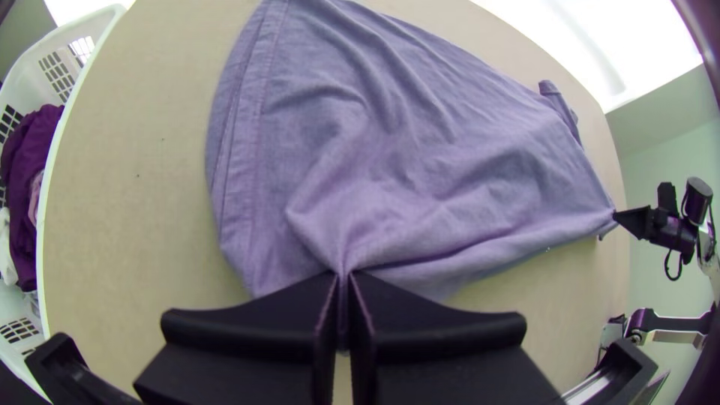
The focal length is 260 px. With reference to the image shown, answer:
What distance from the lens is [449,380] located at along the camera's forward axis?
0.114 ft

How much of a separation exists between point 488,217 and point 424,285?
0.088 m

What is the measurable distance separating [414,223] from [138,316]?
0.221m

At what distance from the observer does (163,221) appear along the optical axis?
159mm

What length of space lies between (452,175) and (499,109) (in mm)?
130

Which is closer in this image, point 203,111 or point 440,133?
point 203,111

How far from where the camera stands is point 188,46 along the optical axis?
7.30 inches

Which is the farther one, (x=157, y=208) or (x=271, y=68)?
(x=271, y=68)

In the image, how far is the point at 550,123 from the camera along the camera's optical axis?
24.2cm

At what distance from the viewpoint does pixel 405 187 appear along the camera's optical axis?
0.643ft

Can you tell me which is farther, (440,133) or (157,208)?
(440,133)

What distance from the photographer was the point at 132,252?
148 mm

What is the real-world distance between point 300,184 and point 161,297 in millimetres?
135

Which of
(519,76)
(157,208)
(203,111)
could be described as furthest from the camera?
(519,76)

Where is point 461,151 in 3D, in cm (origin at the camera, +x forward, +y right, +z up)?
(21.3, 10.8, 5.1)

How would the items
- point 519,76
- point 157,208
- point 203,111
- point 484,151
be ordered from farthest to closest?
1. point 519,76
2. point 484,151
3. point 203,111
4. point 157,208

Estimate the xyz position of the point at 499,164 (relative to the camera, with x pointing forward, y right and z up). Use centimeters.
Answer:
(21.5, 15.3, 4.1)

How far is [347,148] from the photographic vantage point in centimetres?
18.7

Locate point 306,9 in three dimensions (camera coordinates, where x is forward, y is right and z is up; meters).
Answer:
(0.214, -0.038, 0.210)

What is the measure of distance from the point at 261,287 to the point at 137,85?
8.64 inches

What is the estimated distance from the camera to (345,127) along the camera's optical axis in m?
0.189

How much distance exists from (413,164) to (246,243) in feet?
0.461

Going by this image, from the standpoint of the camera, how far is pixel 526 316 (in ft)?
0.742
